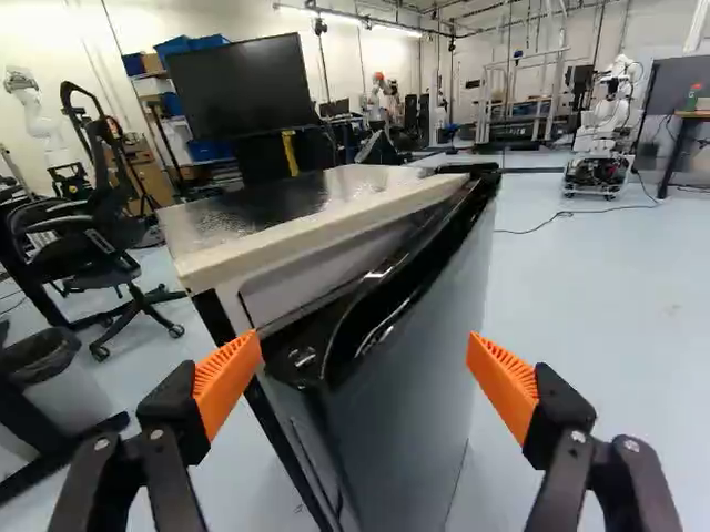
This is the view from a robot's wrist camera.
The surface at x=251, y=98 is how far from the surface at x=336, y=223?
3030 mm
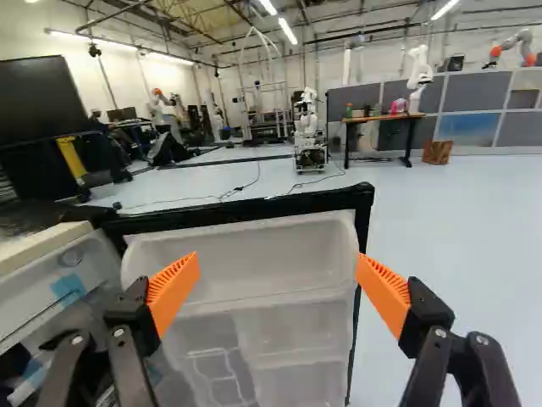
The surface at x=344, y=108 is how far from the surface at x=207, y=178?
2589 mm
